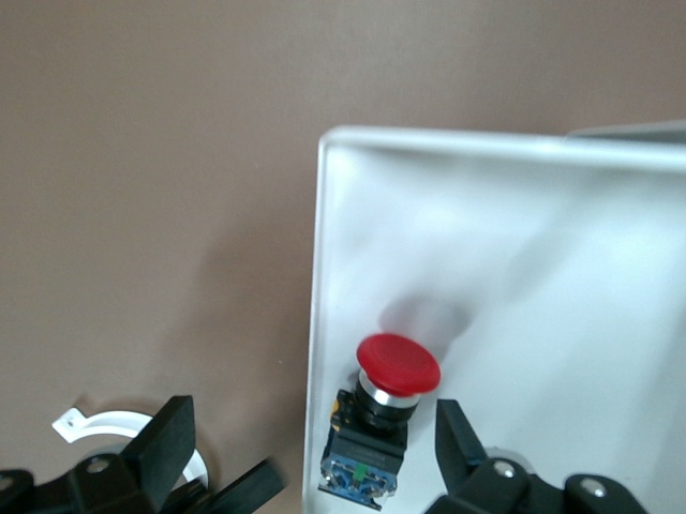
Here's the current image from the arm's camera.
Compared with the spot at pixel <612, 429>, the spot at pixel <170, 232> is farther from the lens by 6.7 in.
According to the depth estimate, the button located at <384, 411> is 7.3 in from the camera.
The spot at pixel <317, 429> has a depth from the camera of 8.4 in.
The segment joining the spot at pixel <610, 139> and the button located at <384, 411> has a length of 10.0 in.
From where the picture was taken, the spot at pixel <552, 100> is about 11.7 in away.
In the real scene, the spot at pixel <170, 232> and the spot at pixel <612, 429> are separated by 13.2 in, point to point.
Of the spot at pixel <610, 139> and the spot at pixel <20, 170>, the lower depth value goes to the spot at pixel <610, 139>.
